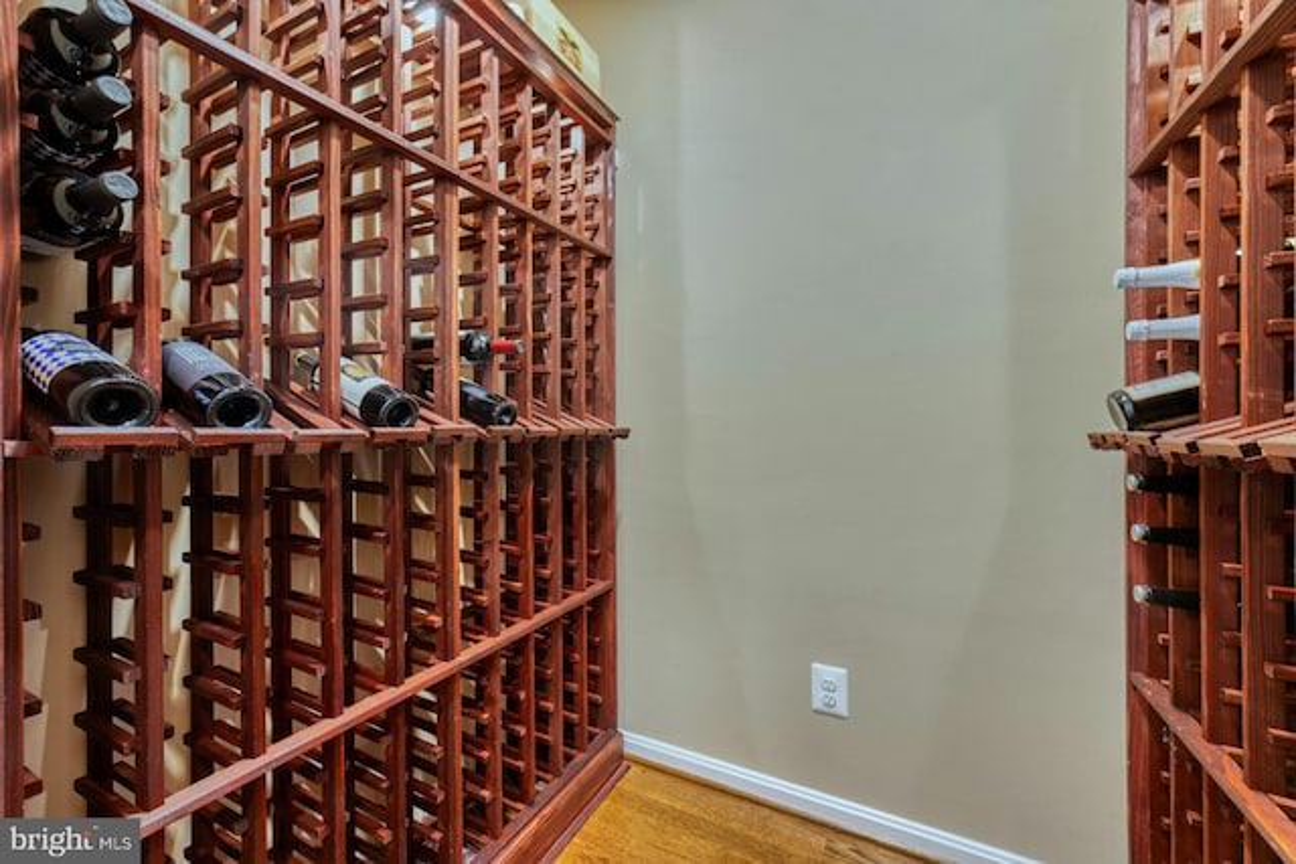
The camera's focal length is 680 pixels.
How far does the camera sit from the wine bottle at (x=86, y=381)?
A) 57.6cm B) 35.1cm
A

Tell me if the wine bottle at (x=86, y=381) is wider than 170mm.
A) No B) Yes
A

